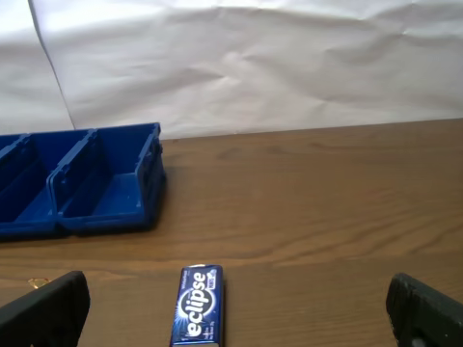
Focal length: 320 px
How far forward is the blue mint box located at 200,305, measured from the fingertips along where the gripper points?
10.5 cm
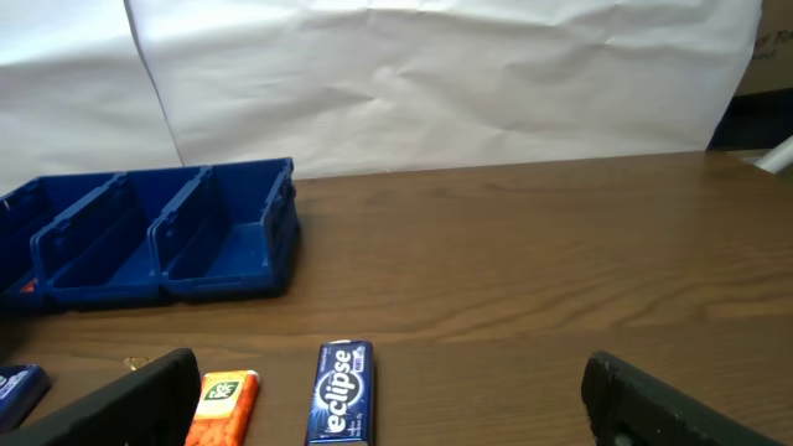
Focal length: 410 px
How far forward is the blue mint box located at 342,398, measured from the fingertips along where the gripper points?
10.0 cm
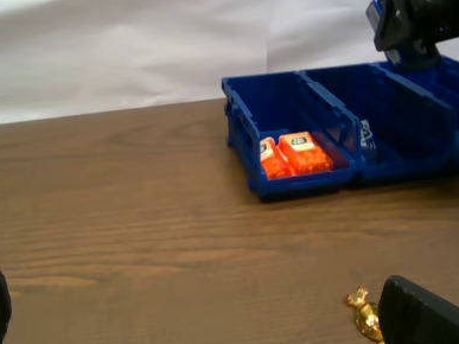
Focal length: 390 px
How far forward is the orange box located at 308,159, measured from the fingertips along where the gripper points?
29.1 cm
